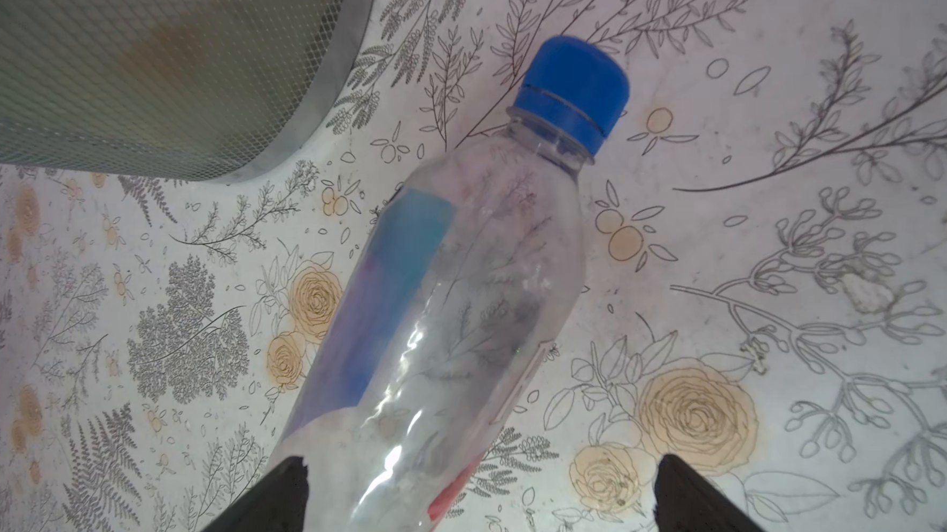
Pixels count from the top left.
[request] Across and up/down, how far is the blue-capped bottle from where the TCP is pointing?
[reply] left 0.6 cm, then up 4.0 cm
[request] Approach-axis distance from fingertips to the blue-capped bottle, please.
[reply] around 2.3 cm
